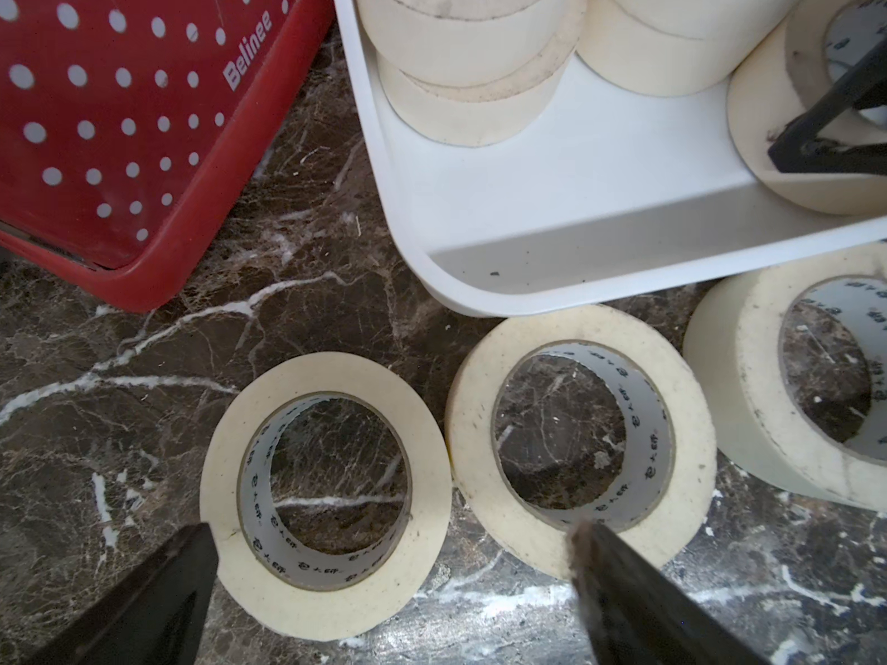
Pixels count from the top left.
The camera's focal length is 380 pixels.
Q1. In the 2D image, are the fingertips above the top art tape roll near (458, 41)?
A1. No.

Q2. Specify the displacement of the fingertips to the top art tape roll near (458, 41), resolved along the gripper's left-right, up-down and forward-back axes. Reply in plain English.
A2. Looks like 30 millimetres to the right, 121 millimetres up and 147 millimetres forward.

